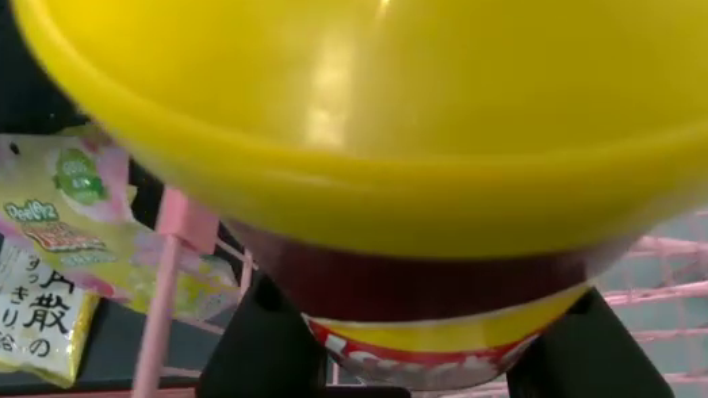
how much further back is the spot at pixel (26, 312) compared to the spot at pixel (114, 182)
17.0 cm.
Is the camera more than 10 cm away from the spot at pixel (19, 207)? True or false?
True.
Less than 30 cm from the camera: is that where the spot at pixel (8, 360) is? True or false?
False.
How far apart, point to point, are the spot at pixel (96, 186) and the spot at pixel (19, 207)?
8.6 cm.
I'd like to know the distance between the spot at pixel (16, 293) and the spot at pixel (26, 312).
2.3 cm.
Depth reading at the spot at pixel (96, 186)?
25.7 cm.
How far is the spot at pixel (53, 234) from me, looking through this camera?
31.1 cm.
